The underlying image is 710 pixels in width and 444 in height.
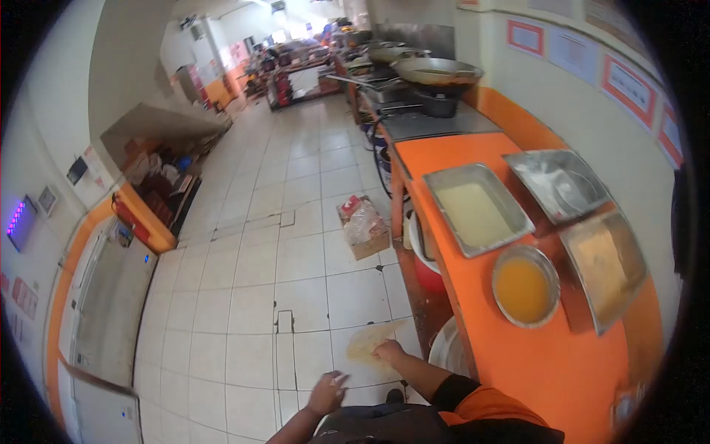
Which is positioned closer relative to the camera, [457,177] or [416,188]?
[457,177]

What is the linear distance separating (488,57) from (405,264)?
1.473 m

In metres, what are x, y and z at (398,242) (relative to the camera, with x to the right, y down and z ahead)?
(0.406, 0.149, 1.546)

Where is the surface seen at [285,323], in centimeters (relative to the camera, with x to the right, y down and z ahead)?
(-36.7, 67.9, 136.5)

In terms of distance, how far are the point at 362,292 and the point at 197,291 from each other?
1425 mm

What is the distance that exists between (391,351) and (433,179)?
1.733 feet

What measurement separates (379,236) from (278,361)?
1071 mm

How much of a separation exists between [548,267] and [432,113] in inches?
38.44

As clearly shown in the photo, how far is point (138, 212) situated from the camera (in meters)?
1.638

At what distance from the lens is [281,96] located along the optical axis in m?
3.582

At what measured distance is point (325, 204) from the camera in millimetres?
2020

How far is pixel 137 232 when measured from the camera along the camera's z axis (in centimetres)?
157.8

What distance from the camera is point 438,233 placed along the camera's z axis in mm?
665

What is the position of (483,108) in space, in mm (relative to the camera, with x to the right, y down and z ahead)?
(881, -691, 1067)

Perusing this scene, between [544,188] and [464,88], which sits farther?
[464,88]

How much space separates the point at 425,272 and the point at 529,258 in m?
0.873

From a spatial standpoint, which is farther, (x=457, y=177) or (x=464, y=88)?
(x=464, y=88)

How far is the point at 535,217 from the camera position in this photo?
21.19 inches

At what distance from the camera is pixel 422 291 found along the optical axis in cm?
124.0

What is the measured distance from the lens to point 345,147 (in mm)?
2580

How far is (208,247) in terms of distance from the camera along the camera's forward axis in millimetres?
1981
